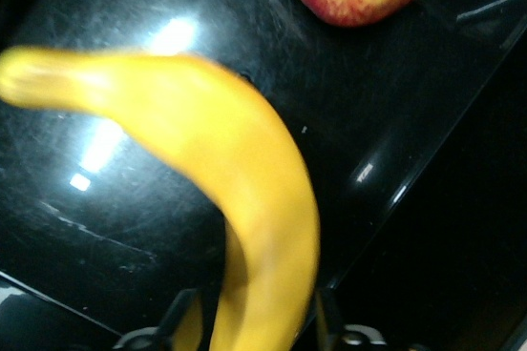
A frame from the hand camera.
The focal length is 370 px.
Operator: Gripper-frame vertical error to the banana at 231,212? A rough figure will do.
Robot: Around 5 cm up, I think.
